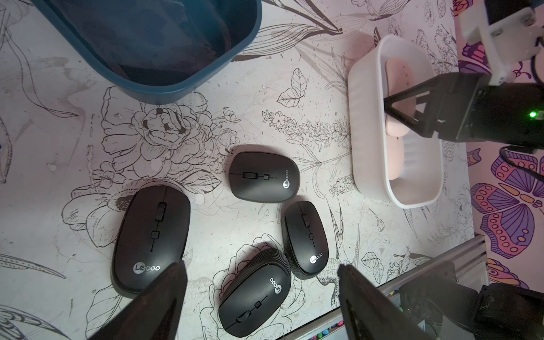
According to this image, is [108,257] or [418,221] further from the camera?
[418,221]

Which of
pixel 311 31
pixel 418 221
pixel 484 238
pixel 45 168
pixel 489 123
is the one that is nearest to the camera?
pixel 45 168

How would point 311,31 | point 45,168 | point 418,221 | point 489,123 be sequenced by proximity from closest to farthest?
1. point 45,168
2. point 489,123
3. point 311,31
4. point 418,221

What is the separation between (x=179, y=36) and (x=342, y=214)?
324 mm

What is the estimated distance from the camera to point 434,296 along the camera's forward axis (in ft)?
1.23

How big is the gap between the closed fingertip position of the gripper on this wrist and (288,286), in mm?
159

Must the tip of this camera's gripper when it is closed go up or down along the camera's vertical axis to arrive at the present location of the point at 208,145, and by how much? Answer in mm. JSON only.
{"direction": "up", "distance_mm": 74}

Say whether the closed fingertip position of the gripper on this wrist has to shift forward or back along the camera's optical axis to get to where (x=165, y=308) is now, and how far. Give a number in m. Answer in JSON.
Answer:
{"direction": "back", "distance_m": 0.020}

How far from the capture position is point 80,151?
0.17 meters

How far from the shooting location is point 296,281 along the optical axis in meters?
0.27

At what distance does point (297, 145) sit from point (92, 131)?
0.23 metres

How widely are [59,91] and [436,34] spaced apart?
0.75 meters

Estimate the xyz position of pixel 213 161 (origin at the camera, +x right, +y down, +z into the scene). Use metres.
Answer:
(-0.059, -0.006, 0.226)

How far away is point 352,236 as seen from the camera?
319 millimetres

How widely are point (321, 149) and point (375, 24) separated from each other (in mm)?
286

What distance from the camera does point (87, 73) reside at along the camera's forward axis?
180 millimetres

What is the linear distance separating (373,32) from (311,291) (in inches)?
17.85

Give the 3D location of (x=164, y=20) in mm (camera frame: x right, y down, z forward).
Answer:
(-109, -152, 211)

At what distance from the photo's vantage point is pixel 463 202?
1.635 feet

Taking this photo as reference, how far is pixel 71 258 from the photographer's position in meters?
0.17

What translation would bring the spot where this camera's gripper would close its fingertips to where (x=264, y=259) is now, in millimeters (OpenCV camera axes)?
(1, 51, 130)

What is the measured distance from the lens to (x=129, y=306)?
65 millimetres

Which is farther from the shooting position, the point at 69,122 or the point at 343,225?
the point at 343,225

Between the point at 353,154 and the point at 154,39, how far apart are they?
30.8cm

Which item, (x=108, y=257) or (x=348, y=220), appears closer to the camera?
(x=108, y=257)

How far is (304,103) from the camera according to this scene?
290 mm

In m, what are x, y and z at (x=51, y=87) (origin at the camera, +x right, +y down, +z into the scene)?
(-0.187, -0.066, 0.168)
